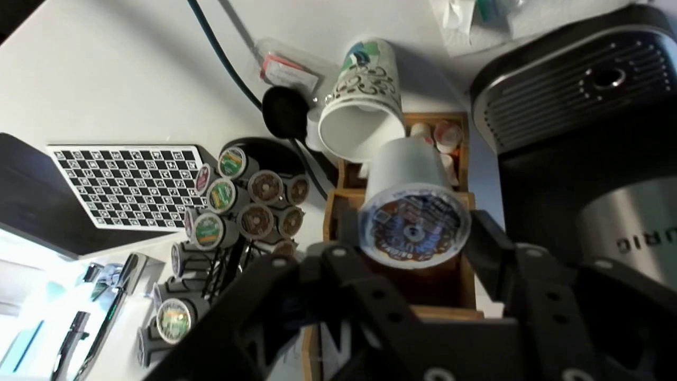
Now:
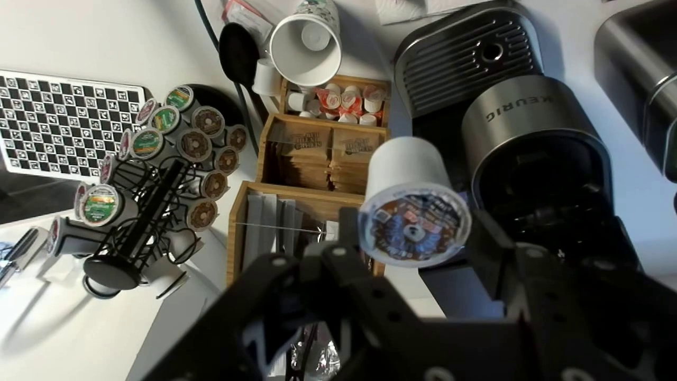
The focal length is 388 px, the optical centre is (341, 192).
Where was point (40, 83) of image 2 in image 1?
[102, 153]
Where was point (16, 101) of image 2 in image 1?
[86, 171]
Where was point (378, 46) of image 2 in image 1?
[449, 79]
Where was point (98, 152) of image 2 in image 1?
[169, 207]
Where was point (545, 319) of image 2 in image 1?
on the gripper
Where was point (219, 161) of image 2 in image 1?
[283, 226]
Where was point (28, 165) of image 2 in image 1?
[112, 221]
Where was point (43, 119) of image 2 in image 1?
[114, 183]
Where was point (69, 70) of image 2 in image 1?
[123, 139]
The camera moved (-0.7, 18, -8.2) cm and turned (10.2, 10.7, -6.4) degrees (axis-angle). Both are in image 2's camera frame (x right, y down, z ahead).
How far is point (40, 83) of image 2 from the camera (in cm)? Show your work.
Same point in image 1: (102, 153)
Lens distortion: small
With the camera's turn undone = (102, 153) rotated by (-10.2, -10.7, 6.4) degrees = (-6, 187)
Disparity in y = 187 - 83 = 104 px
Pixels from centre = 187 - 192 = -5 px
Depth = (focal length * move down - pixels from centre * move ahead) / disparity = (388 * 18 - (-5) * (-8.2)) / 104 = (6984 - 41) / 104 = 6943 / 104 = 66.8 cm
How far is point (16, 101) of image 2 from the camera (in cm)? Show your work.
Same point in image 1: (86, 171)
Lens distortion: small
With the camera's turn undone = (86, 171) rotated by (-10.2, -10.7, 6.4) degrees = (-33, 205)
Disparity in y = 205 - 101 = 104 px
Pixels from centre = 205 - 192 = 13 px
Depth = (focal length * move down - pixels from centre * move ahead) / disparity = (388 * 18 - 13 * (-8.2)) / 104 = (6984 - (-106.6)) / 104 = 7090.6 / 104 = 68.2 cm
